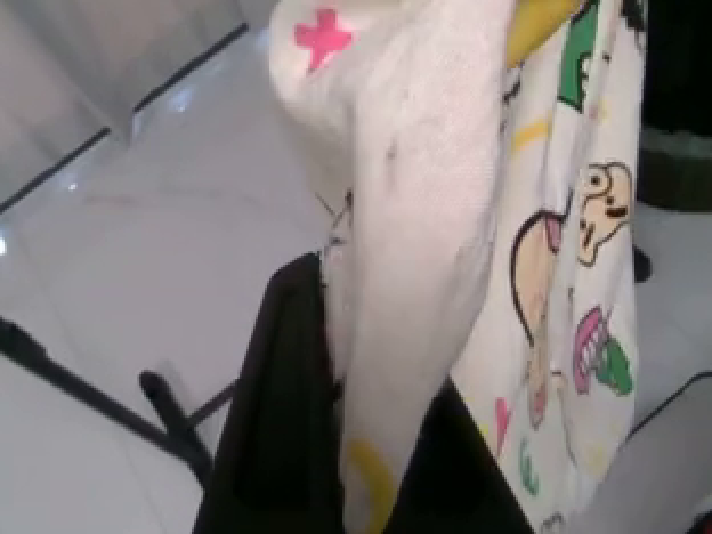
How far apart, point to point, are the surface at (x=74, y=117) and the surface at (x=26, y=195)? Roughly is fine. 0.2 m.
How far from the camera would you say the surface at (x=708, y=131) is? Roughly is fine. 0.9 m.
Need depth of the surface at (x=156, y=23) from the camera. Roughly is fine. 1.5 m.
